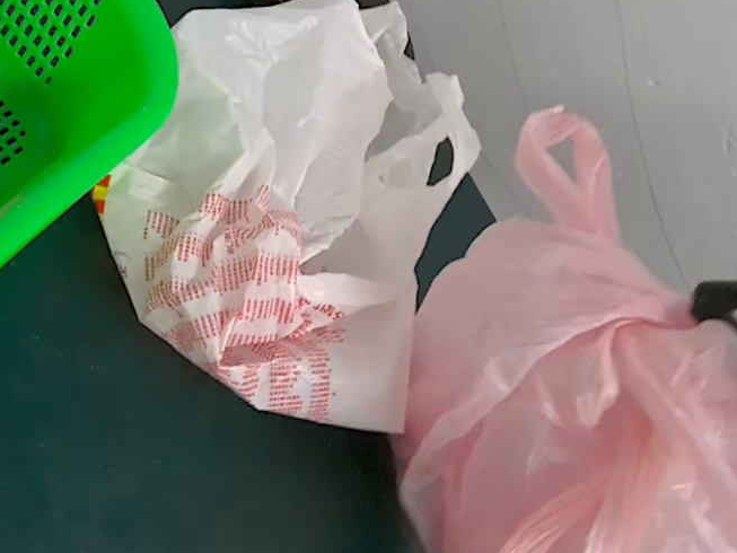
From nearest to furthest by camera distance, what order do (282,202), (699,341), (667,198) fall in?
(699,341), (282,202), (667,198)

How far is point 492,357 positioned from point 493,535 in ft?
0.26

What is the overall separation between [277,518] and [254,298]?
123 mm

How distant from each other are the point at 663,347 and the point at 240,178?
225mm

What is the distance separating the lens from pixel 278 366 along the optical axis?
422mm

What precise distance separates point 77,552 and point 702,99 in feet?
1.94

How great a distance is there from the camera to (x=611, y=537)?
0.34 metres

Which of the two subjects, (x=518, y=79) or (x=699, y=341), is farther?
(x=518, y=79)

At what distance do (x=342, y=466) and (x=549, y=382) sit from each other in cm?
17.1

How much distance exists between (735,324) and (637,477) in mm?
75

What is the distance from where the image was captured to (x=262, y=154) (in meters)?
0.43

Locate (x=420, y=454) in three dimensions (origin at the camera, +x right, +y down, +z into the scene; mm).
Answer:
(24, 87, 402)

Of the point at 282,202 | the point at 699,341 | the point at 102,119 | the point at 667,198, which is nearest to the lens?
the point at 699,341

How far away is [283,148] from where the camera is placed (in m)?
0.44

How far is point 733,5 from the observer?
2.152 feet

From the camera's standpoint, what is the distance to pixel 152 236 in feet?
1.35

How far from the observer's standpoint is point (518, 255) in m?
0.41

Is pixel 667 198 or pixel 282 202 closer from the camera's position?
pixel 282 202

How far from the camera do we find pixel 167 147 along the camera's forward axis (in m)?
0.42

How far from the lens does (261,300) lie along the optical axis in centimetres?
41.9

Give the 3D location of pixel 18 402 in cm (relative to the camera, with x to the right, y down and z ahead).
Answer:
(-17.6, 5.9, 35.6)

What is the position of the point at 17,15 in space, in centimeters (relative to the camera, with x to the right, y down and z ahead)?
(-19.8, -13.8, 40.4)

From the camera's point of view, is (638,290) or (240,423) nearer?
(638,290)
